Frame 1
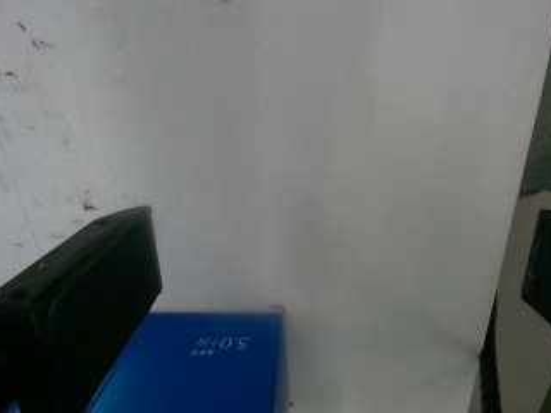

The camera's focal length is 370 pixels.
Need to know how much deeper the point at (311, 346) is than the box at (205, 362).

Estimated 4.6 centimeters.

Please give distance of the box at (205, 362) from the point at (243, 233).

About 7.7 centimeters, straight-line.

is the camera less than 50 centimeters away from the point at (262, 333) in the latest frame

Yes.

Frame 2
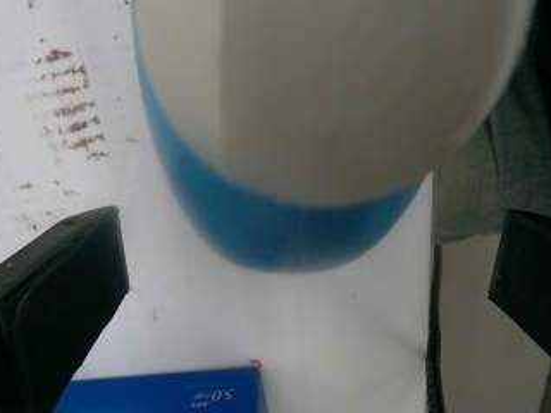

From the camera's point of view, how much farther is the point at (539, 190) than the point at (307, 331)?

Approximately 6.6 centimeters.

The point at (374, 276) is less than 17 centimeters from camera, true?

No.

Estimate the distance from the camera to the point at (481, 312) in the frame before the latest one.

It's about 24.0 centimeters away.

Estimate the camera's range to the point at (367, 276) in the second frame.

Maybe 28.8 centimeters.

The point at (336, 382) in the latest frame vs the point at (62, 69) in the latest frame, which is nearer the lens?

The point at (62, 69) in the latest frame is closer to the camera.

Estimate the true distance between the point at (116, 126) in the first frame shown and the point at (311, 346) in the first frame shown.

Best guess: 18.9 centimeters.

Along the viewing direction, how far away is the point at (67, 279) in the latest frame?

The depth is 6.9 centimeters.

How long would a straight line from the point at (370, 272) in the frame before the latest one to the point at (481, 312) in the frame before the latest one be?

My estimate is 8.3 centimeters.

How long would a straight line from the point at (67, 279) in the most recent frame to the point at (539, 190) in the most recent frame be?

Somewhere around 42.8 centimeters.

